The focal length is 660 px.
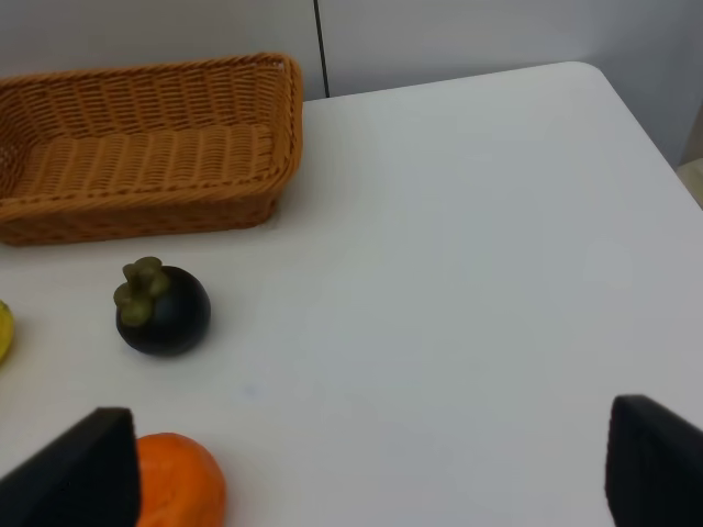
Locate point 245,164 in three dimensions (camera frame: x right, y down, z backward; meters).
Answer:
(-0.096, -0.096, -0.615)

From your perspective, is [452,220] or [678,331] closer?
[678,331]

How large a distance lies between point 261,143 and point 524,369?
1.097 feet

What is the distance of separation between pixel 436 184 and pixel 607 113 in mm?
191

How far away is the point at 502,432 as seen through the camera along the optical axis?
0.41 m

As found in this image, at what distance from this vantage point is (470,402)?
43.1 cm

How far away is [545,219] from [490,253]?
60mm

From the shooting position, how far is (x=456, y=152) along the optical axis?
615mm

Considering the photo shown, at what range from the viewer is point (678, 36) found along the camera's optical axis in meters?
0.71

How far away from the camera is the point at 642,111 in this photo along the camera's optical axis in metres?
0.78

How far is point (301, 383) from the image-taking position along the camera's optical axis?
17.82 inches

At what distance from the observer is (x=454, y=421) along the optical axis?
423 mm

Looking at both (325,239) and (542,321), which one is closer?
(542,321)

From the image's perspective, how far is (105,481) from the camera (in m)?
0.11

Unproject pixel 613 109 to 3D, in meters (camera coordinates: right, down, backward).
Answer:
(0.253, -0.152, -0.639)

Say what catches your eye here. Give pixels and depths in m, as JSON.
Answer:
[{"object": "orange", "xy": [176, 482], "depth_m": 0.358}]

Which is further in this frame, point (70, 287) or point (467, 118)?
point (467, 118)

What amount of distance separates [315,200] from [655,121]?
45.4 centimetres
